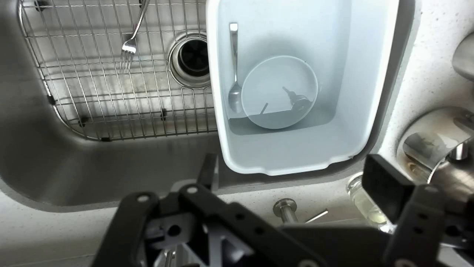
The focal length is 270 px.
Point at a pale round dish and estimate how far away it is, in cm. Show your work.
Location: (279, 93)
Edges: (241, 92), (317, 92)
Span in the image = 317 - 241 = 76 px
Actual span ≈ 16.7 cm
Depth = focal length · actual span / span in the image = 270 · 16.7 / 76 = 59.3 cm
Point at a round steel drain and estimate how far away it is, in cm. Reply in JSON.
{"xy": [193, 57], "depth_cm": 63.1}
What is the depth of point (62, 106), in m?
0.636
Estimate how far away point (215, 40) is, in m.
0.375
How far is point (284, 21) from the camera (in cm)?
51.2
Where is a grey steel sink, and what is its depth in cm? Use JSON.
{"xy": [118, 167], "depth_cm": 61.1}
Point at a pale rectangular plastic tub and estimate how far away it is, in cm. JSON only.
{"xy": [289, 148], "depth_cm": 55.1}
